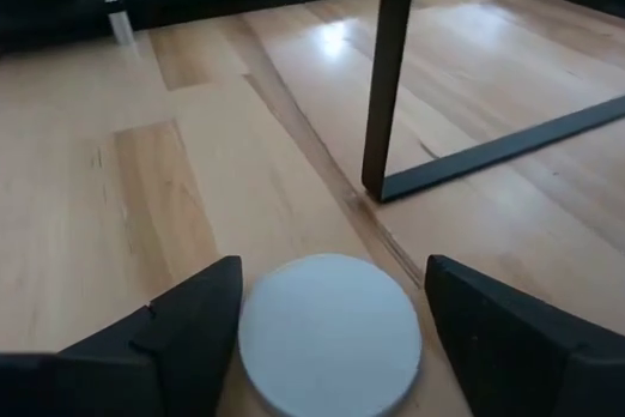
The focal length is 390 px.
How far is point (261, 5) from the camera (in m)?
0.27
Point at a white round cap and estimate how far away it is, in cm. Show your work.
Location: (331, 339)
Edges: (238, 335), (420, 335)
Size in pixels = 420 - 238 = 182 px
Physical size ≈ 4.4 cm
Distance from the camera = focal length * physical size / size in pixels = 390 * 4.4 / 182 = 9.4 cm
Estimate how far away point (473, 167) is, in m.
0.14
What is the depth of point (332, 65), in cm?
21.3
